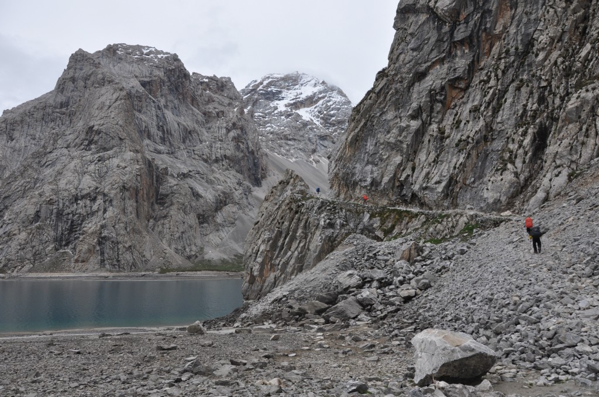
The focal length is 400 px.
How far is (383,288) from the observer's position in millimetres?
28172

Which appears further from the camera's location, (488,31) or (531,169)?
(488,31)

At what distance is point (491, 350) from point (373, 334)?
926cm

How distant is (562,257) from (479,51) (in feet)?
133

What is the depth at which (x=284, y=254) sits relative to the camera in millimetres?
48562

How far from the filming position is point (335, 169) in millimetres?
66188

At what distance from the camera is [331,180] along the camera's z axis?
67.1 metres

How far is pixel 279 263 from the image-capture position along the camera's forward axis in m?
48.3

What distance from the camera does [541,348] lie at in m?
13.8

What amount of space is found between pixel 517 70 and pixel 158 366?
46619 millimetres

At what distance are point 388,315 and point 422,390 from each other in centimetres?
1335

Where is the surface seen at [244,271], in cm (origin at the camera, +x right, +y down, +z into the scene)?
(-780, 1046, 5700)

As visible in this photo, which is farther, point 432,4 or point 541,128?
point 432,4

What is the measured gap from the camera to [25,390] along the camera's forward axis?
50.9 feet

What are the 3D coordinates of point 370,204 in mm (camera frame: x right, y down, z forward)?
(9625, 753, 54156)

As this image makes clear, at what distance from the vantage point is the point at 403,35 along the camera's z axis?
209 feet

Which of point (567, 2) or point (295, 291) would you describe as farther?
point (567, 2)

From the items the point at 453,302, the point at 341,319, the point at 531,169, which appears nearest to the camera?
the point at 453,302

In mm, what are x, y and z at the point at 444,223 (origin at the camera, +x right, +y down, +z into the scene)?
(12163, 2138, 33594)

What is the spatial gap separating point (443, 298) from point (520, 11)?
137 ft

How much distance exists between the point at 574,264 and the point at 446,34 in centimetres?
4735

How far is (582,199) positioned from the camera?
25.5m

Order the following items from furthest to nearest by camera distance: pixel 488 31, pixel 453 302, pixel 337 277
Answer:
1. pixel 488 31
2. pixel 337 277
3. pixel 453 302
